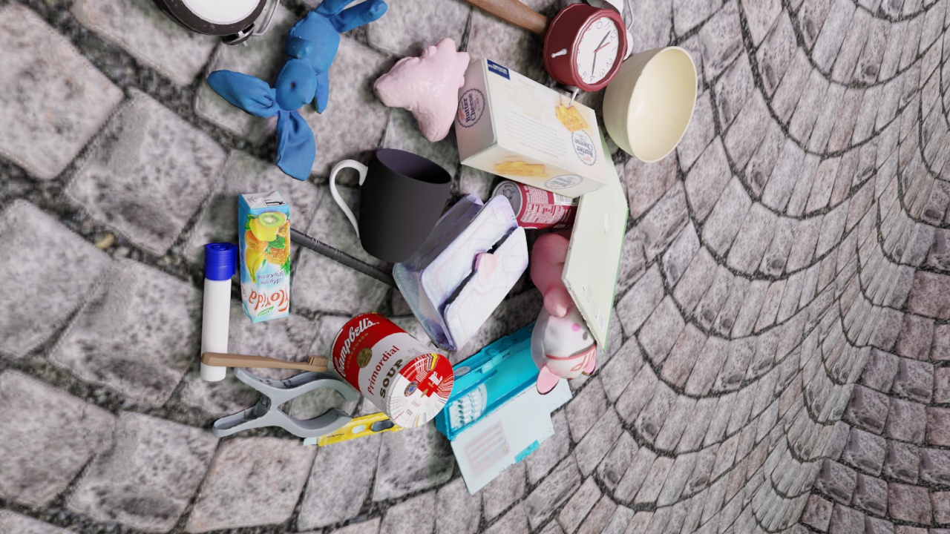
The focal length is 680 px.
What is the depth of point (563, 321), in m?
0.88
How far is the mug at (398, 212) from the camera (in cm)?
69.9
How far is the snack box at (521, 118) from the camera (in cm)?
77.8
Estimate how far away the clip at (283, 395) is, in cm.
73.5
